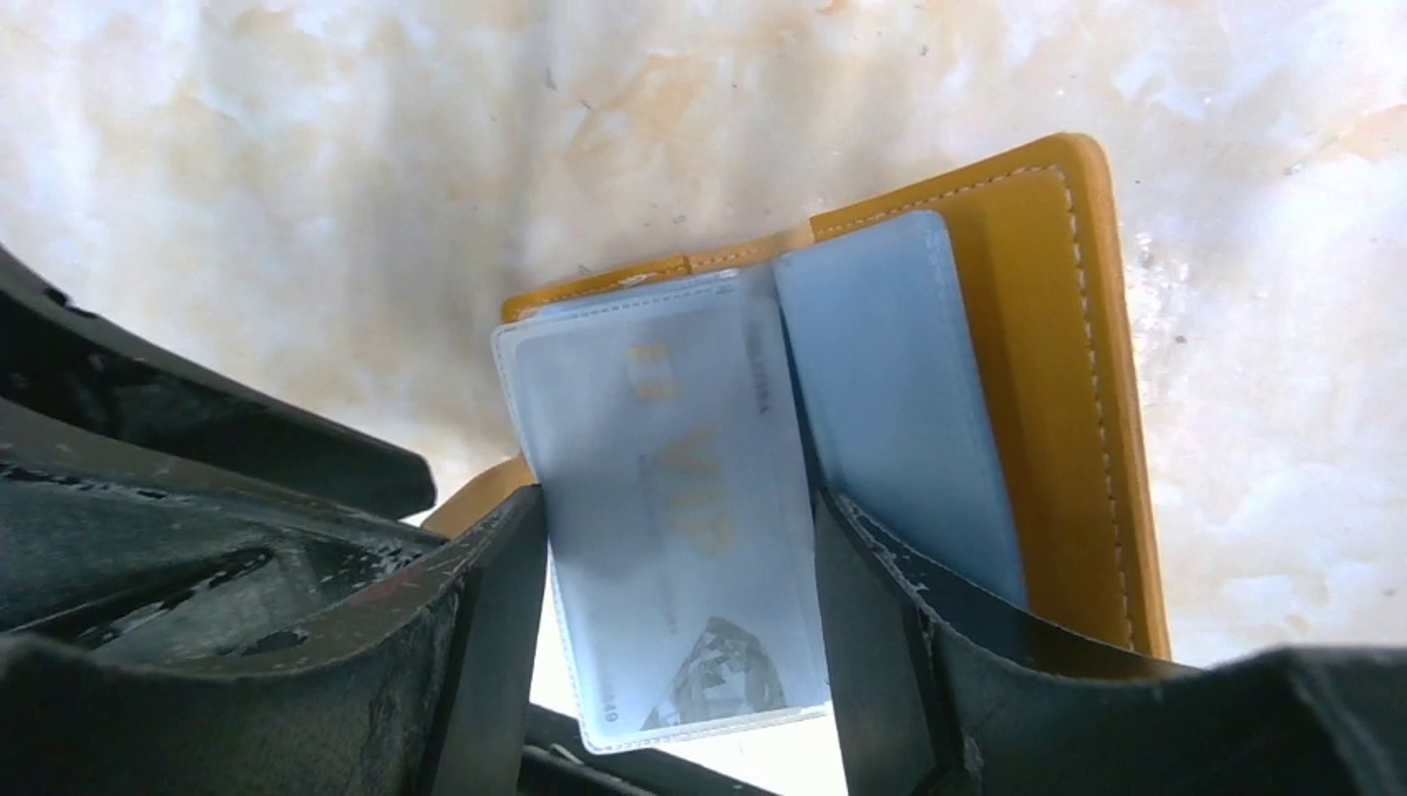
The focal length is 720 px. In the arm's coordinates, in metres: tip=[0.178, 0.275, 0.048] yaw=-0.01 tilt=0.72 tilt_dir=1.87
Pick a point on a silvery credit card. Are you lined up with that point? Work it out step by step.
Silvery credit card: pixel (647, 380)
Spot straight below the gripper: (685, 501)
Gap right in the picture ≈ -0.007 m
Gap up in the picture ≈ 0.025 m
Picture right, in the arm's axes = (cos(yaw), sin(yaw)) = (cos(-0.01), sin(-0.01)) = (1.000, -0.010)
Picture up, in the arm's axes = (-sin(yaw), cos(yaw)) = (0.010, 1.000)
Move = gap right · picture right + gap up · picture up = -0.007 · (1.000, -0.010) + 0.025 · (0.010, 1.000) = (-0.007, 0.025) m
New position = tip + move = (0.178, 0.275) + (-0.007, 0.025) = (0.171, 0.300) m
Distance to move = √((-0.007)² + 0.025²) = 0.026 m
Lined up (within 0.02 m)? 0.026 ≥ 0.02, so no
